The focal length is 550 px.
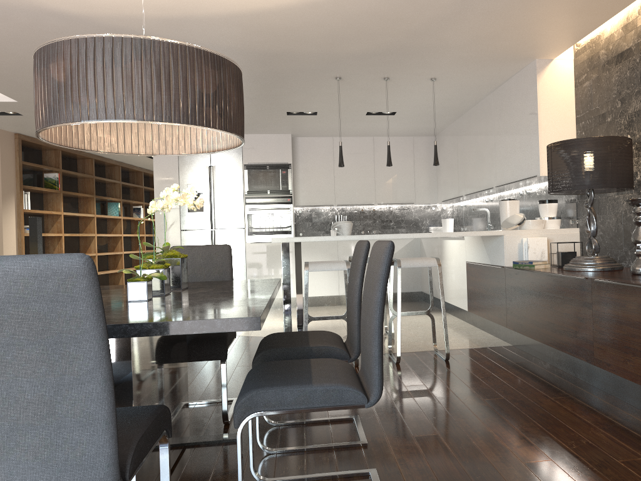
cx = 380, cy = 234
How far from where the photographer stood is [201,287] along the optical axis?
2.67m

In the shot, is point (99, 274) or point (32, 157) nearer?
point (32, 157)

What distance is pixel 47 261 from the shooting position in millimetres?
1188

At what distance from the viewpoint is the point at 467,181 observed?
6.92 metres

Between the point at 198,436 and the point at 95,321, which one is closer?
the point at 95,321

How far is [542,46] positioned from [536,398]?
286 cm

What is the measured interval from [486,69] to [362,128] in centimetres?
286

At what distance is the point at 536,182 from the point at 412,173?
317cm

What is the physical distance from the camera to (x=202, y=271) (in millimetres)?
3346

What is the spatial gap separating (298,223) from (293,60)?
4.07 meters

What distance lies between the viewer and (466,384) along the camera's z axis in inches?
142

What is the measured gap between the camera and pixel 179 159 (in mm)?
7701

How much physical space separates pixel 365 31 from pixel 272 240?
1.79 metres

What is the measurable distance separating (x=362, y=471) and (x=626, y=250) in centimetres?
287

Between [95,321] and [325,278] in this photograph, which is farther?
[325,278]

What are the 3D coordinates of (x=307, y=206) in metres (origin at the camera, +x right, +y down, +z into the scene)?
(-1.12, -0.42, 8.31)

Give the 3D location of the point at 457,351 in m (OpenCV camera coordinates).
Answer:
(0.64, 0.97, 4.60)

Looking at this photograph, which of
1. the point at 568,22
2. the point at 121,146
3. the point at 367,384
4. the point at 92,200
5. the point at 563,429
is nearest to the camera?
the point at 367,384

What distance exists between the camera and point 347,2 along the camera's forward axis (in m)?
3.57

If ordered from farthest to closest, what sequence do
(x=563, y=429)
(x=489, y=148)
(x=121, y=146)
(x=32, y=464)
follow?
(x=489, y=148), (x=563, y=429), (x=121, y=146), (x=32, y=464)

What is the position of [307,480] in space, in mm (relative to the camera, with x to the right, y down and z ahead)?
(-298, 990, 2227)

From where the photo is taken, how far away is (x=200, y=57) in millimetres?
2077

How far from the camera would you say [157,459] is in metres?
2.15
